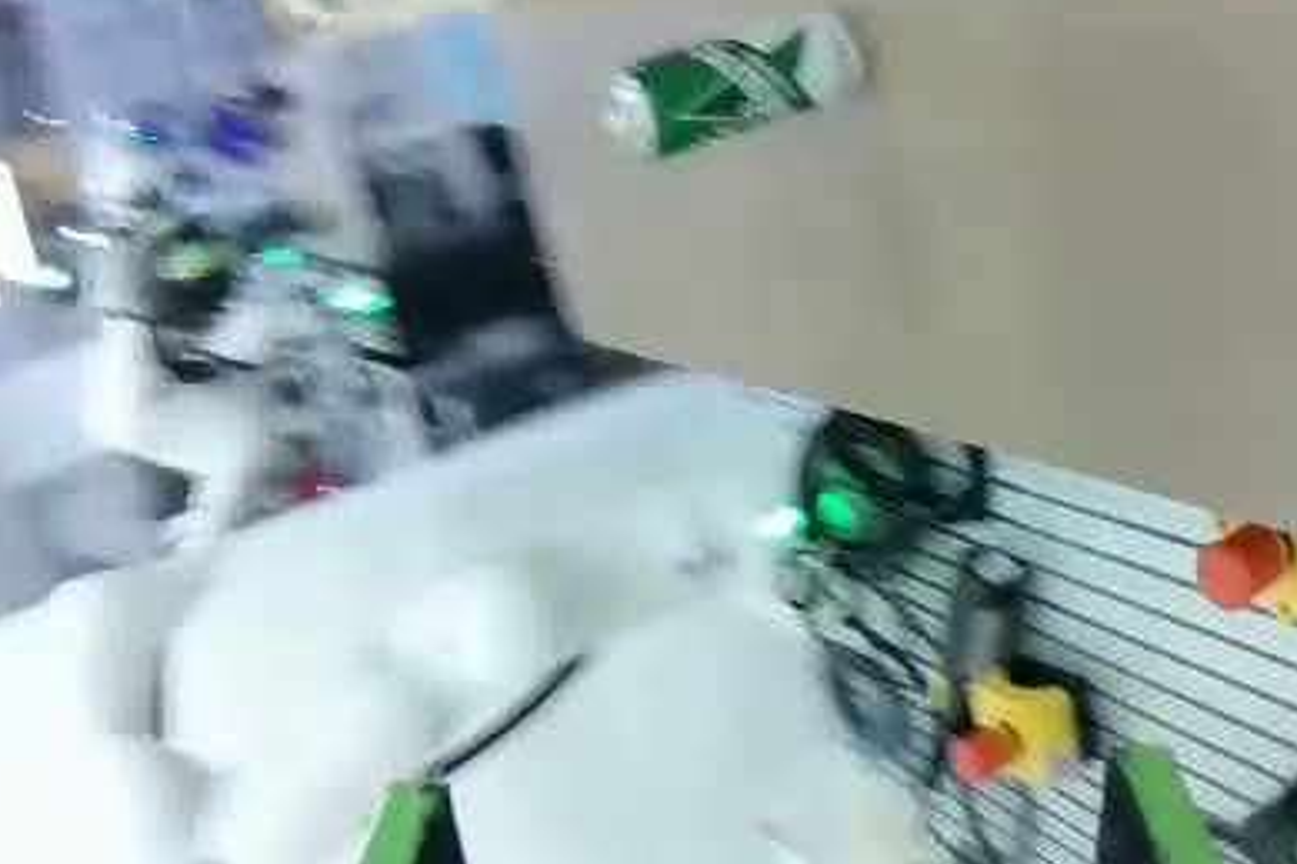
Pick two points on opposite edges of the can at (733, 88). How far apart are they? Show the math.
Actual size ≈ 4.7 cm
Edges: (719, 41), (747, 130)
Size in pixels = √((747 - 719)² + (130 - 41)²) = 93 px
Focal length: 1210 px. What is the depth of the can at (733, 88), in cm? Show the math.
Depth = focal length · actual size / size in pixels = 1210 · 4.7 / 93 = 61.2 cm
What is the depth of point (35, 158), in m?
4.984
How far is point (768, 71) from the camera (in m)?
0.591
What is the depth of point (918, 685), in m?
1.018
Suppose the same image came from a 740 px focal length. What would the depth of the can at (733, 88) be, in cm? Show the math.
Depth = focal length · actual size / size in pixels = 740 · 4.7 / 93 = 37.4 cm
